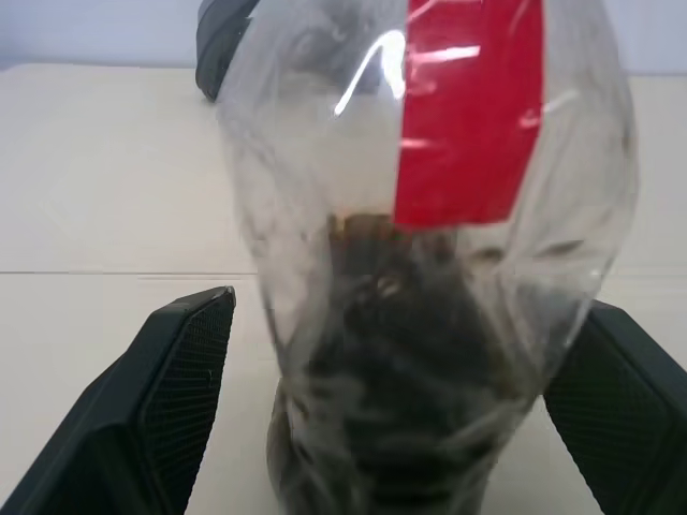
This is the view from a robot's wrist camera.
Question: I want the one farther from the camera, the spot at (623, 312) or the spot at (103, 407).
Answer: I think the spot at (623, 312).

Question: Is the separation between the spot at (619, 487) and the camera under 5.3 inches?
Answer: Yep

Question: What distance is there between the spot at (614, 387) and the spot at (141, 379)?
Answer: Roughly 2.9 inches in a straight line.

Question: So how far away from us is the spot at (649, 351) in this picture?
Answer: That's 2.7 inches.

